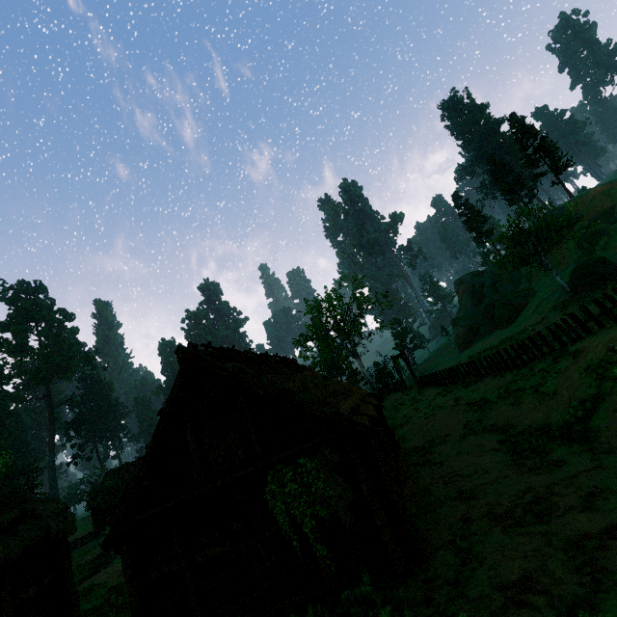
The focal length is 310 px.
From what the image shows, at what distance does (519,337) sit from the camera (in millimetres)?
28734

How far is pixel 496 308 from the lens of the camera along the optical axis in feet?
141

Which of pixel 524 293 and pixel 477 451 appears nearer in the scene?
pixel 477 451

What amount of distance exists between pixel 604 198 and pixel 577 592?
49.9 m

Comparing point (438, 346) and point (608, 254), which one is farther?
point (438, 346)

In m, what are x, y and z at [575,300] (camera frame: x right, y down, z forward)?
(24.86, -0.76, 28.77)

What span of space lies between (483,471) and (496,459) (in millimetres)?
1109

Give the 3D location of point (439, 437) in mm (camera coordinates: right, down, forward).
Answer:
(7609, 7496, 17969)

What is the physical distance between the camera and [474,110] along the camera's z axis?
71.3 metres

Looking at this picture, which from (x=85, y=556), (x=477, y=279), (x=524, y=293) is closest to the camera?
(x=85, y=556)

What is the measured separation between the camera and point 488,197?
73.8 metres

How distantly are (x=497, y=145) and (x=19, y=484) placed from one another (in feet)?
328

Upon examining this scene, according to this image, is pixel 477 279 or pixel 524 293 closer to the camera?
pixel 524 293

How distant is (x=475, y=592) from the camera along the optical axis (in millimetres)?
6176

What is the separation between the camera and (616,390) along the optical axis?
33.7 ft

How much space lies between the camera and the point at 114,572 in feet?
56.9

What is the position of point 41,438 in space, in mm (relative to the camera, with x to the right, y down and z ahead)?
(-65021, 31629, 75250)

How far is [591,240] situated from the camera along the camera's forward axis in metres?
37.6

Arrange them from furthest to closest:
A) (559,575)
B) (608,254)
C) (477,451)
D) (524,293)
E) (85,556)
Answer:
(524,293) → (608,254) → (85,556) → (477,451) → (559,575)

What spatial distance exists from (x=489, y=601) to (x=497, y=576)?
67cm

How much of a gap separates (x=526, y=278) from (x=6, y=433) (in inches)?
4002

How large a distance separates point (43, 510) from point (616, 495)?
16.9 meters

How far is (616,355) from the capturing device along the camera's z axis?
36.1 ft
